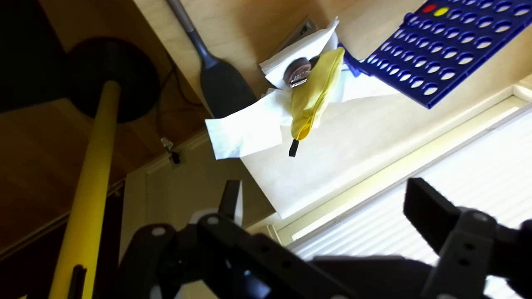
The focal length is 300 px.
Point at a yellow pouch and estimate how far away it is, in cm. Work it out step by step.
Pixel: (311, 94)
Edge pixels: (293, 88), (326, 107)
Size in pixels = √((326 − 293)² + (107 − 88)²) = 38 px
Physical size ≈ 8.0 cm
Distance from the camera = focal length × physical size ÷ size in pixels = 300 × 8.0 ÷ 38 = 63.2 cm
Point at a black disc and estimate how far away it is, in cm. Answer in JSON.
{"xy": [104, 59], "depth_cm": 116.6}
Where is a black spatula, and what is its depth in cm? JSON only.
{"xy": [227, 92], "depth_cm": 59.9}
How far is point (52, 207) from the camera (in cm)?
151.3
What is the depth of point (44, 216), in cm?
152.2
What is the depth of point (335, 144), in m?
0.812
